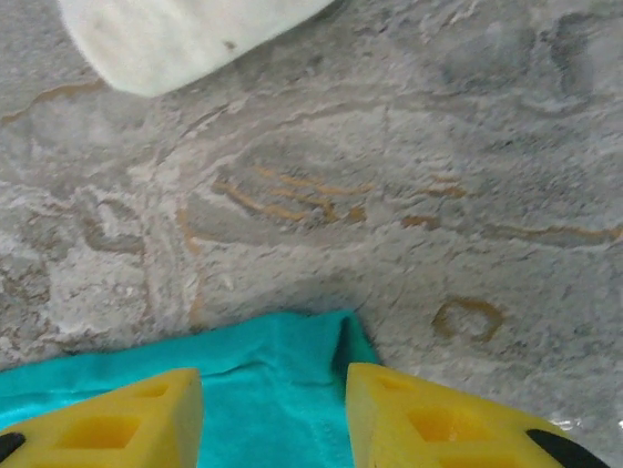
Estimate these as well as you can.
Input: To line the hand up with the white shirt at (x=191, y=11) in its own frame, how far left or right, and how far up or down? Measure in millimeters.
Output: 17 left, 73 up
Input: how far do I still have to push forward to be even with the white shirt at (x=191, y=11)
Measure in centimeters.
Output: 2.8
